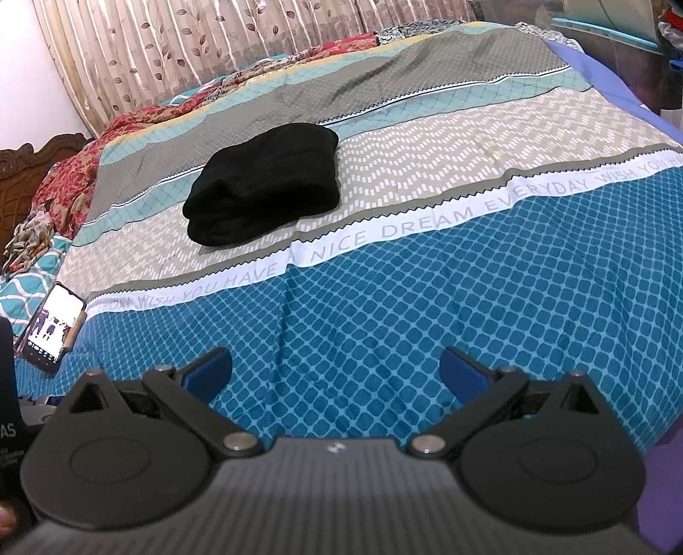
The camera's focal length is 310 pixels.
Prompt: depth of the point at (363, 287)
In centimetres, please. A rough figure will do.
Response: about 25 centimetres

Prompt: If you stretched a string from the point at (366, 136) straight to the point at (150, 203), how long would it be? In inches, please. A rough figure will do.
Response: about 20 inches

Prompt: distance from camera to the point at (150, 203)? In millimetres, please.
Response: about 639 millimetres

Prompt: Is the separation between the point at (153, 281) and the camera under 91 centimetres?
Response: yes

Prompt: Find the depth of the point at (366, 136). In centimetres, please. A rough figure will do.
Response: about 50 centimetres

